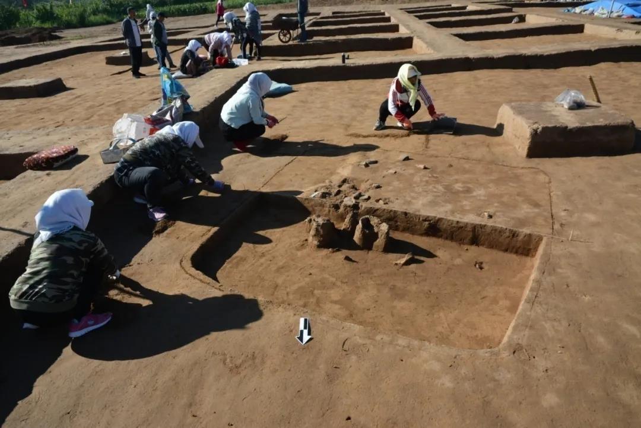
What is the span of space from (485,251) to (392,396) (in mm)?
1775

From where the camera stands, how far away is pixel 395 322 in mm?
2918

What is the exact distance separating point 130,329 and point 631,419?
2647 millimetres

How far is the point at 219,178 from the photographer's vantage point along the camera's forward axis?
481cm

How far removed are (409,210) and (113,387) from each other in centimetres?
250

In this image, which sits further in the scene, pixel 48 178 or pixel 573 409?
pixel 48 178

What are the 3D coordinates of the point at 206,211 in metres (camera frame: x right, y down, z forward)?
(-1.03, -0.03, 4.18)

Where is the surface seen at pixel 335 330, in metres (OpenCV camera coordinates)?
(0.08, 0.66, 2.62)

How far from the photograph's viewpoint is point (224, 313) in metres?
2.85

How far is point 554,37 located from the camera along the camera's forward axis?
459 inches

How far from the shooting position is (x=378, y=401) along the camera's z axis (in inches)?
85.7

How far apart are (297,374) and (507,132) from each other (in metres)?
4.02

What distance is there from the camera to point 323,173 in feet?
15.5

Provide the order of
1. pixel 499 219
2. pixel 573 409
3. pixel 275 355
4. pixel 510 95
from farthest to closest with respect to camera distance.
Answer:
pixel 510 95, pixel 499 219, pixel 275 355, pixel 573 409

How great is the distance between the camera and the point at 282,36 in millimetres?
12961

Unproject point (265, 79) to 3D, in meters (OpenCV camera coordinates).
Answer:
(-0.68, -1.64, 5.61)

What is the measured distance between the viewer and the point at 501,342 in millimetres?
2598

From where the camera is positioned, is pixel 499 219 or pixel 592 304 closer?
pixel 592 304

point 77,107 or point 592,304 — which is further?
point 77,107

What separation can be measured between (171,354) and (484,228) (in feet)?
7.93

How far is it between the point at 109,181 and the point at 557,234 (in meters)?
3.84

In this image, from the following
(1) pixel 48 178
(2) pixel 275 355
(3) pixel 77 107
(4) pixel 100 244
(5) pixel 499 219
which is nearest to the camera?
(2) pixel 275 355

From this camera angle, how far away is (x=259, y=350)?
8.32 feet
